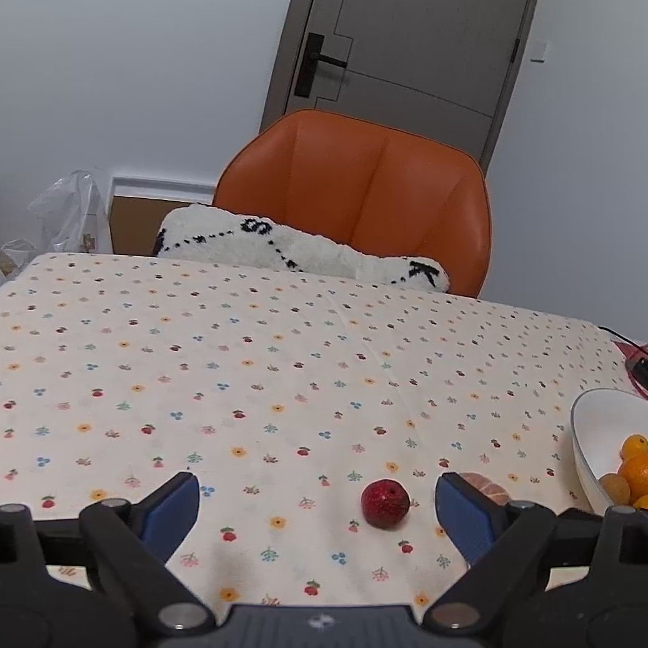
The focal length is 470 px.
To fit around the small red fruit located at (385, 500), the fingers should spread 2.4 centimetres.
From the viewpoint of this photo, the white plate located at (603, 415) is 32.4 centimetres away.
